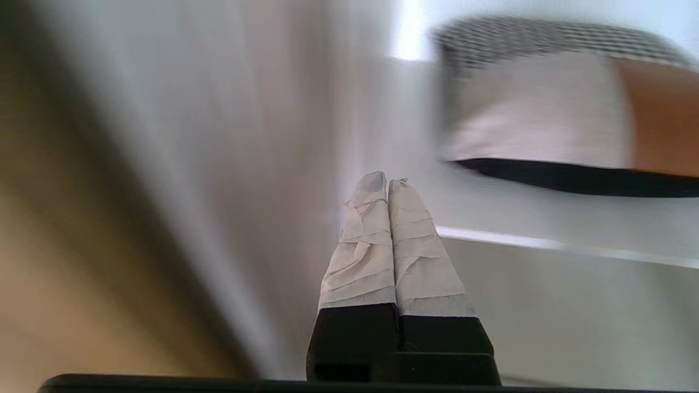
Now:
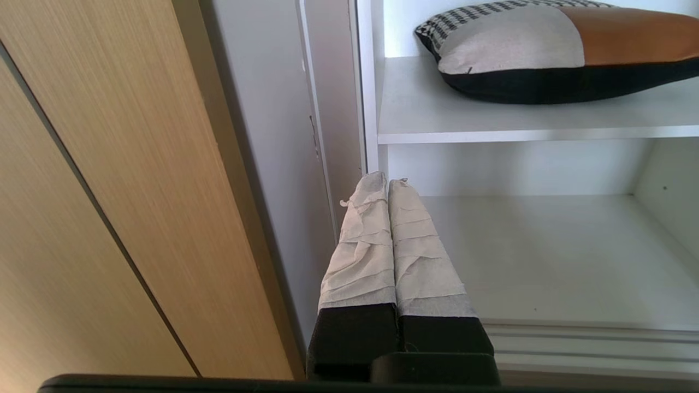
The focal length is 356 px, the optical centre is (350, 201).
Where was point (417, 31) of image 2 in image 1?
[441, 38]
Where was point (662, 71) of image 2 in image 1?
out of view
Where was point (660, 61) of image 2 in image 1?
out of view
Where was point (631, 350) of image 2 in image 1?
out of view
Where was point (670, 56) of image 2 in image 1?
out of view
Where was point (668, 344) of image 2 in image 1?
out of view
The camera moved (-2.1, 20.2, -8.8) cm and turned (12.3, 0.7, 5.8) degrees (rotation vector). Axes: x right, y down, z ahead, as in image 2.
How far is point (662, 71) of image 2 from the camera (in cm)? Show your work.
Same point in image 1: out of view, so can't triangulate
Depth by eye ~ 54.7 cm
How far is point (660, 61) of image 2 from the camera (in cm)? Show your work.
Same point in image 1: out of view, so can't triangulate
Depth by eye ~ 53.4 cm
